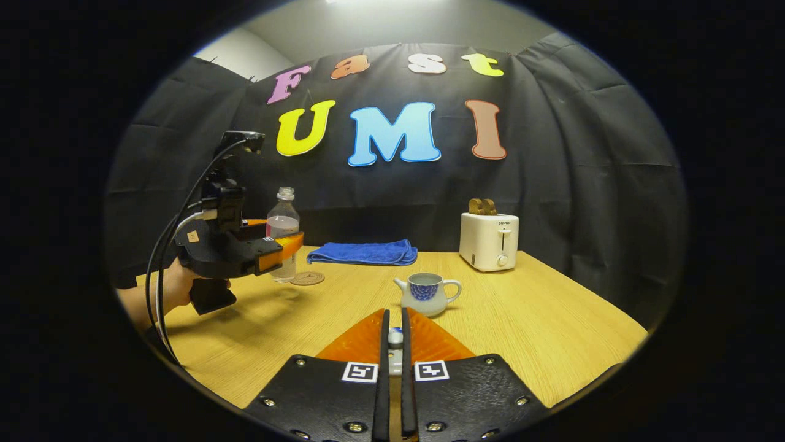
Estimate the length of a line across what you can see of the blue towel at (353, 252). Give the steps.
Physical size ≈ 35.2 cm
Edges: (310, 252), (417, 252)
Size in the image = 417 − 310 = 107 px
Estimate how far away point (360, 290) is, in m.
0.404
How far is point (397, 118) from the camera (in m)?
0.663
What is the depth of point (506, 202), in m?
0.653
